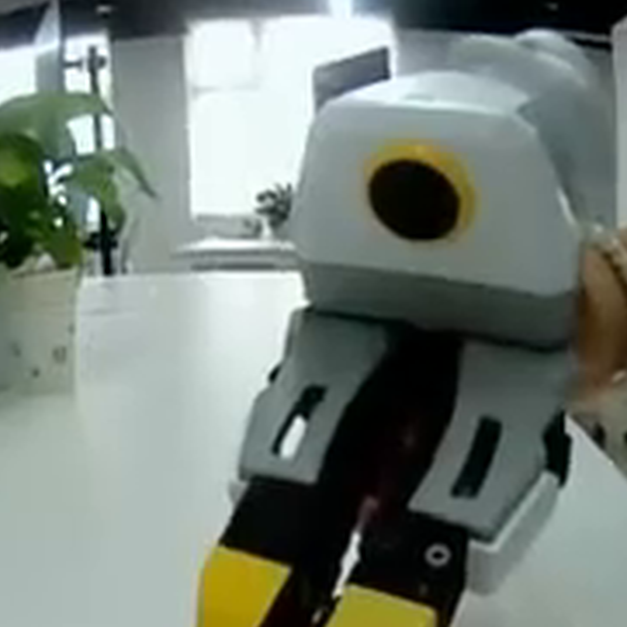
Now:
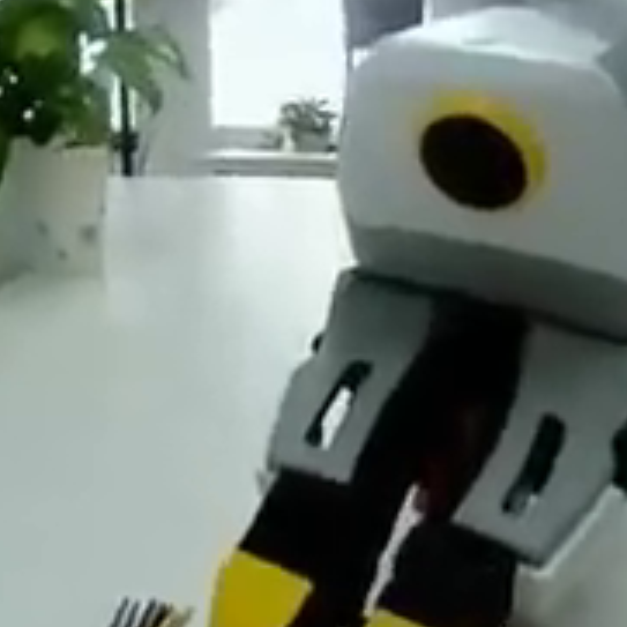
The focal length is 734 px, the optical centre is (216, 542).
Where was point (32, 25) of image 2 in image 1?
[2, 155]
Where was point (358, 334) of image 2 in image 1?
moved
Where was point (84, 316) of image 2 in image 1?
[55, 435]
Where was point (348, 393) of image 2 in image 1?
moved
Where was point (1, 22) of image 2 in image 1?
out of view
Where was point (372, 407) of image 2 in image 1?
moved
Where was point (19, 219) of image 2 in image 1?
out of view
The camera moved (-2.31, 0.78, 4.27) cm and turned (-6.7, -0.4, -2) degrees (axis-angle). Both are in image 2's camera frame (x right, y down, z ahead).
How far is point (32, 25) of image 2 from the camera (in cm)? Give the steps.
Match in image 1: (2, 155)
Lens distortion: too large to triangulate
Estimated depth ≈ 46.7 cm
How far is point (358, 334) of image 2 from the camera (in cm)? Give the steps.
Match in image 1: it moved, so can't triangulate
Estimated depth ≈ 17.2 cm
